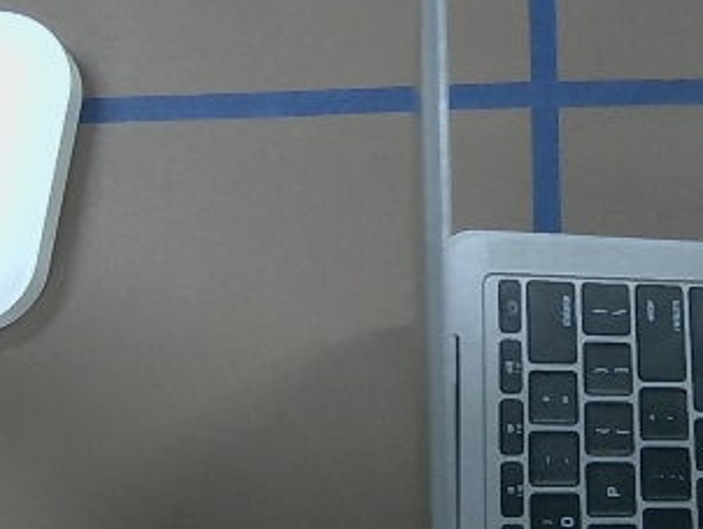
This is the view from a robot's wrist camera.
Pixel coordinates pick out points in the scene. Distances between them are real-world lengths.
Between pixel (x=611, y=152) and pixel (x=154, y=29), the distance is 17.8 centimetres.
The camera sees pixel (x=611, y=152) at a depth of 40.0 centimetres.
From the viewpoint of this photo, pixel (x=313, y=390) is 38.9 centimetres away.
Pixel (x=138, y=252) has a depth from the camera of 40.2 centimetres.
